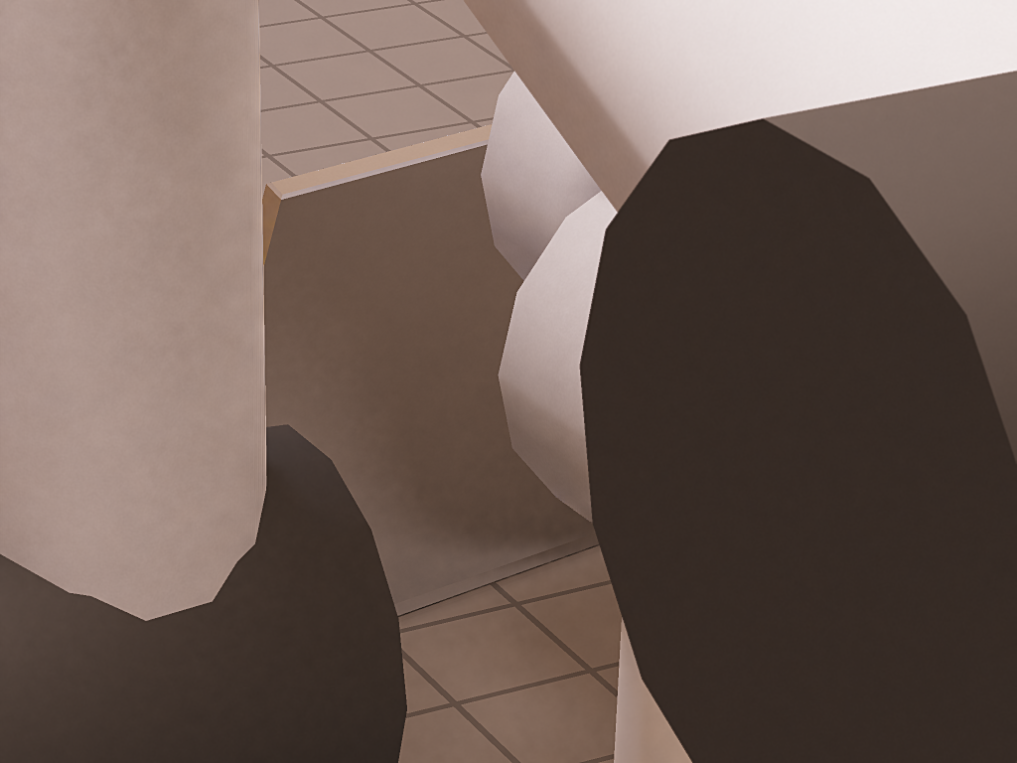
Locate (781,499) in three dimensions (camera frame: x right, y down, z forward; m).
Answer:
(0.038, 0.016, 0.515)

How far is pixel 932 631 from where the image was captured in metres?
0.489

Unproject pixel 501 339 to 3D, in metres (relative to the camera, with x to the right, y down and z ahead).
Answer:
(-0.002, -0.014, 1.238)

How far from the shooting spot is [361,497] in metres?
1.248

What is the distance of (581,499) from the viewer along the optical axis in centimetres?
101.8

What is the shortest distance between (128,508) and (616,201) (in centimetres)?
35.8

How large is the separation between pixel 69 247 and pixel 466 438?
381 millimetres

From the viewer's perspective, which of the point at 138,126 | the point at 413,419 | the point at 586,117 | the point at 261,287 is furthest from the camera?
the point at 413,419

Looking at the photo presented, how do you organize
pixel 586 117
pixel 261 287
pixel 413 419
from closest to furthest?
pixel 586 117
pixel 261 287
pixel 413 419

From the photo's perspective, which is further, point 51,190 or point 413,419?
point 413,419

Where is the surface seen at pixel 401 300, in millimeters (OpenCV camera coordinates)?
(-34, -26, 1188)

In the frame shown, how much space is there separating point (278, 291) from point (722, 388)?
0.630 metres

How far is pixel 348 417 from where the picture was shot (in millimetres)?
1212

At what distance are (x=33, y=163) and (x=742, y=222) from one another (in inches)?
16.08

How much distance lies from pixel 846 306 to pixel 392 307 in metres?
0.700

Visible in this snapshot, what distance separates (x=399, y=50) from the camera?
1.836 metres

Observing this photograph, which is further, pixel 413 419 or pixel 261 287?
pixel 413 419

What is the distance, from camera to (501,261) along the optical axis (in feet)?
3.963

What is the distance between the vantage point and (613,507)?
555 mm

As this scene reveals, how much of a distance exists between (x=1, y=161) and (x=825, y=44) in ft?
1.260

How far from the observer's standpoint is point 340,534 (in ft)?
3.175

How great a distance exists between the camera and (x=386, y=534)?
1.273 metres
